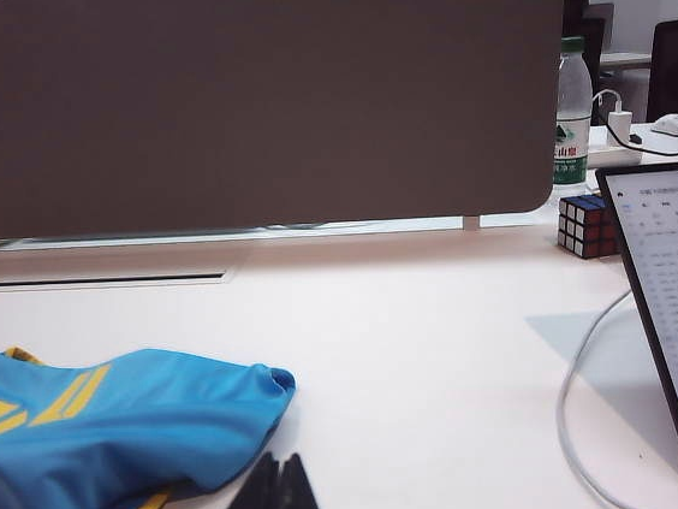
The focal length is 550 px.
From the camera's point of view, which is nearer: the spot at (392, 217) or the spot at (513, 410)?

The spot at (513, 410).

Which is closest to the camera between the spot at (262, 354) and the spot at (474, 235)?

The spot at (262, 354).

Depth-wise, the spot at (221, 385) or the spot at (458, 46): which comes first?

The spot at (221, 385).

Tell me the distance from the camera to the spot at (559, 374).

About 17.3 inches.

